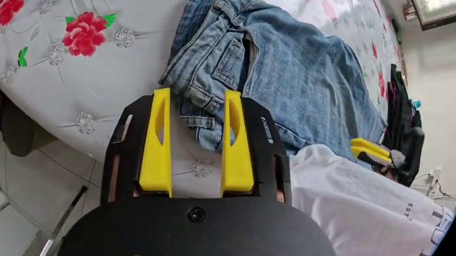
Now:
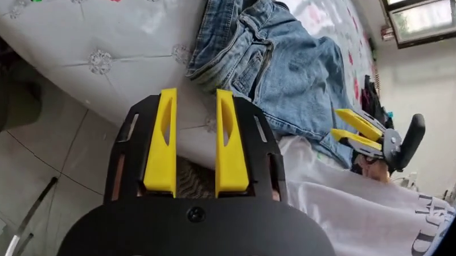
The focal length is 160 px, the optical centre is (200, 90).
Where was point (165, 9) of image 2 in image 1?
[140, 54]
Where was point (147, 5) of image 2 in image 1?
[120, 53]
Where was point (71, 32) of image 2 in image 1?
[56, 96]
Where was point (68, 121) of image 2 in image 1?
hidden
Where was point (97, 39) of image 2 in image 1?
[78, 101]
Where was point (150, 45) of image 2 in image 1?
[127, 100]
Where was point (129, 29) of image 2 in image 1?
[105, 86]
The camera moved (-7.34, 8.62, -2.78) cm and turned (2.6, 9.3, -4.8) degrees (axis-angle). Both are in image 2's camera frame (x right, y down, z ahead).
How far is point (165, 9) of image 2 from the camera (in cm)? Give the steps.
Match in image 1: (140, 54)
Lens distortion: too large to triangulate
Depth ≈ 26.5 cm
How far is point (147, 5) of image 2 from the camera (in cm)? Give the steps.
Match in image 1: (120, 53)
Lens distortion: too large to triangulate
Depth ≈ 25.1 cm
